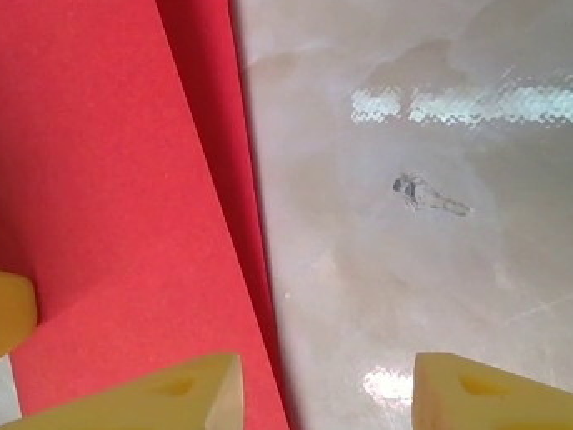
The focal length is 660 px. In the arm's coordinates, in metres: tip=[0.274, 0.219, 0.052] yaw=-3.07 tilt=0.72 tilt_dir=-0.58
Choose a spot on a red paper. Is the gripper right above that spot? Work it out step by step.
Red paper: at (97, 199)
Where the gripper would land: (455, 307)
Offset right in the picture ≈ -0.090 m
Offset up in the picture ≈ 0.016 m
Picture right, in the arm's axes = (cos(yaw), sin(yaw)) = (cos(-3.07), sin(-3.07)) = (-0.997, -0.072)
Picture up, in the arm's axes = (-sin(yaw), cos(yaw)) = (0.072, -0.997)
Move = offset right × picture right + offset up × picture up = -0.090 × (-0.997, -0.072) + 0.016 × (0.072, -0.997) = (0.091, -0.009) m
Target = tip + move = (0.274, 0.219) + (0.091, -0.009) = (0.365, 0.210) m
Distance to move = √(0.091² + (-0.009)²) = 0.091 m
Lined up (within 0.02 m)? 0.091 ≥ 0.02, so no
